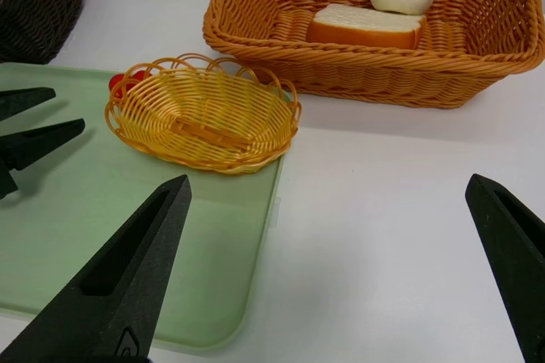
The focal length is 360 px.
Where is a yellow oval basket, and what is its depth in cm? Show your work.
Pixel: (204, 116)
Endpoints: (110, 92), (296, 131)
Apparent size = √((296 − 110)² + (131 − 92)²) = 190 px
Real size ≈ 18.1 cm
Distance = focal length × real size / apparent size = 360 × 18.1 / 190 = 34.3 cm
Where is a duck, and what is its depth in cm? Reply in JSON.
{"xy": [117, 81], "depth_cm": 36.2}
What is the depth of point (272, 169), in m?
0.35
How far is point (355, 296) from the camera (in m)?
0.29
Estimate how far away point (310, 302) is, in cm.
29.2
